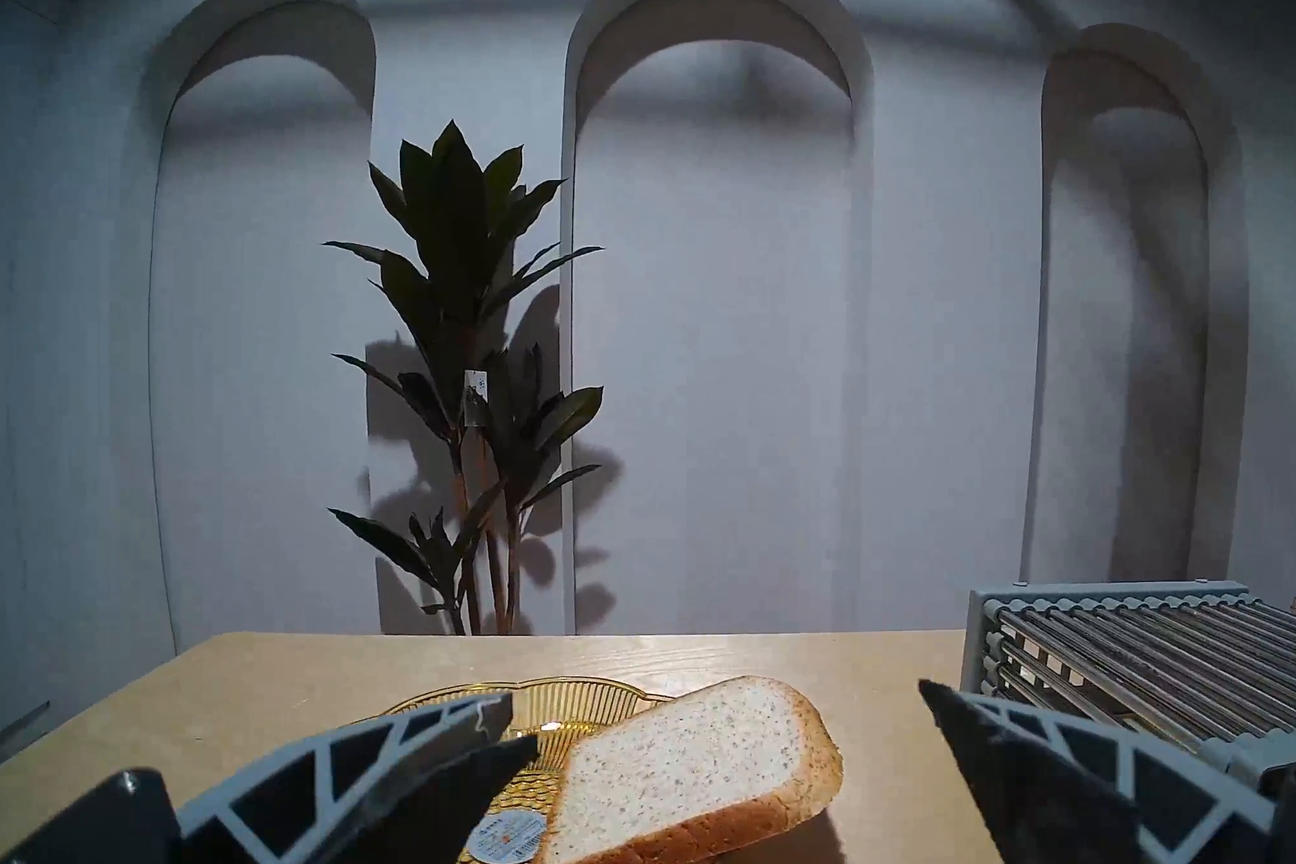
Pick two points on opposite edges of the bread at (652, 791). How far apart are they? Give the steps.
Physical size ≈ 13.0 cm
Endpoints: (547, 827), (826, 732)
Size in the image = √((826 − 547)² + (827 − 732)²) = 295 px
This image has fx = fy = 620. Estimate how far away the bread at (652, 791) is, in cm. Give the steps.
Distance = focal length × physical size / size in the image = 620 × 13.0 / 295 = 27.3 cm
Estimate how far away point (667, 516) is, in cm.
182.4
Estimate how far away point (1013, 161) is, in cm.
157.9
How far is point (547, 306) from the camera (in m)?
1.504
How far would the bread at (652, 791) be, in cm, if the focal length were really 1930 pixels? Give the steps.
Distance = focal length × physical size / size in the image = 1930 × 13.0 / 295 = 85.1 cm
